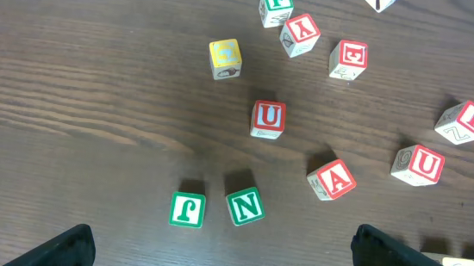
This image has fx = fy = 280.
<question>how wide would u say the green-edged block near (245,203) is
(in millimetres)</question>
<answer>31</answer>
